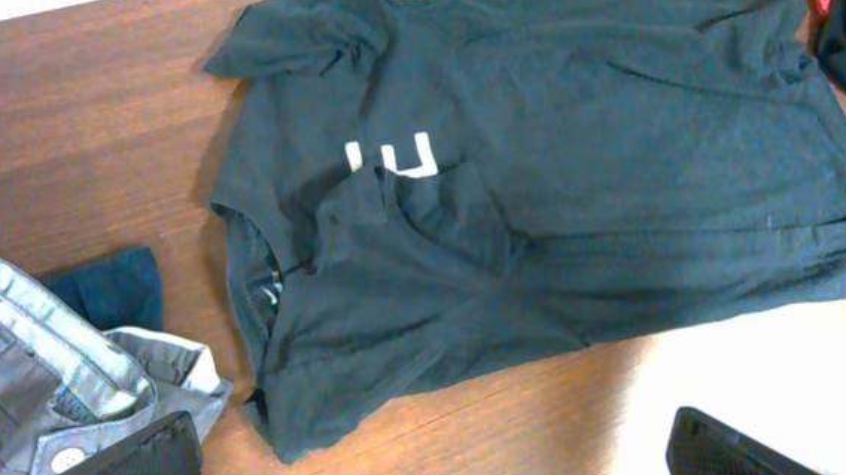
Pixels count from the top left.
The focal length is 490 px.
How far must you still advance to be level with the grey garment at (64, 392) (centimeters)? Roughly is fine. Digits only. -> 16
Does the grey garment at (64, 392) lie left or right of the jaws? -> left
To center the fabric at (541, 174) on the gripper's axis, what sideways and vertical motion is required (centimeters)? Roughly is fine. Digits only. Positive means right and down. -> +10, +6
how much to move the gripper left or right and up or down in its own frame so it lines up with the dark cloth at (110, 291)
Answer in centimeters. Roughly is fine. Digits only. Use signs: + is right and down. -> -26, +12
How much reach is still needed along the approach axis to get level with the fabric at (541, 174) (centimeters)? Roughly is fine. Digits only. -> 39
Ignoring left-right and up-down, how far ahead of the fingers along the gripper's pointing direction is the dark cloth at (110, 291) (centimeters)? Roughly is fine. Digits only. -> 26
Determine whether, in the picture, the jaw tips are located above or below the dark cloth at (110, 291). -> below
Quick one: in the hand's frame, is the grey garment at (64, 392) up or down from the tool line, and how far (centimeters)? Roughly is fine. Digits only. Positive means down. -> +13
